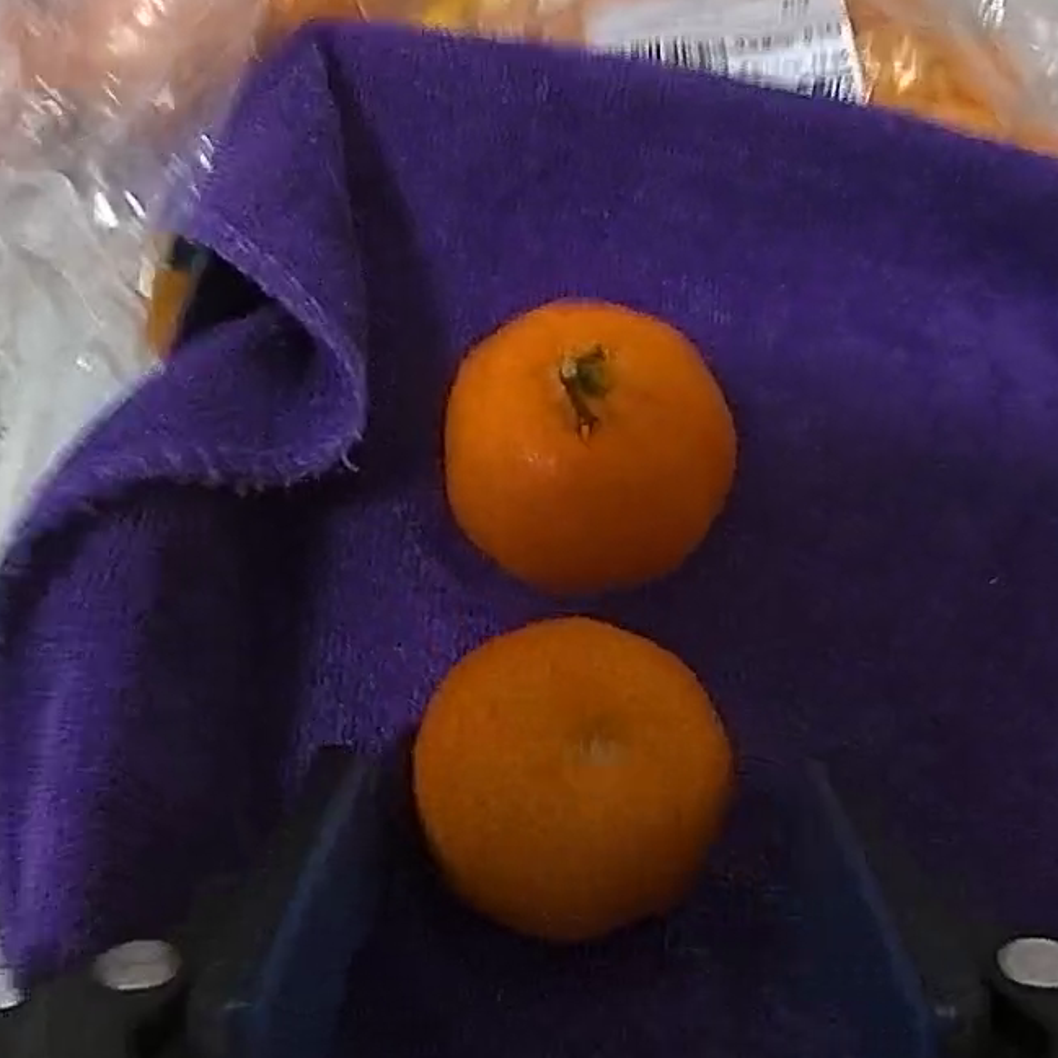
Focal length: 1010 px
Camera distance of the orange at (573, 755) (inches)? 4.3
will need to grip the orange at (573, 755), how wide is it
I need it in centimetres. 3.8
